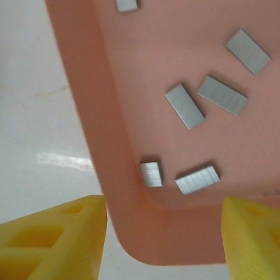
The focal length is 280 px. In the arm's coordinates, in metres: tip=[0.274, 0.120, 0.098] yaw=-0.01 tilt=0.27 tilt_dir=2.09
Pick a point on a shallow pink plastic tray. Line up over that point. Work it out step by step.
Shallow pink plastic tray: pixel (72, 78)
Spot straight below the gripper: (182, 129)
Error right in the picture ≈ -0.050 m
Error up in the picture ≈ 0.037 m
Picture right, in the arm's axes = (cos(yaw), sin(yaw)) = (cos(-0.01), sin(-0.01)) = (1.000, -0.010)
Picture up, in the arm's axes = (-sin(yaw), cos(yaw)) = (0.010, 1.000)
Move = error right · picture right + error up · picture up = -0.050 · (1.000, -0.010) + 0.037 · (0.010, 1.000) = (-0.050, 0.037) m
Goal = tip + move = (0.274, 0.120) + (-0.050, 0.037) = (0.224, 0.157) m
Distance to move = √((-0.050)² + 0.037²) = 0.062 m
Lined up before moving (within 0.02 m)? 0.062 ≥ 0.02, so no
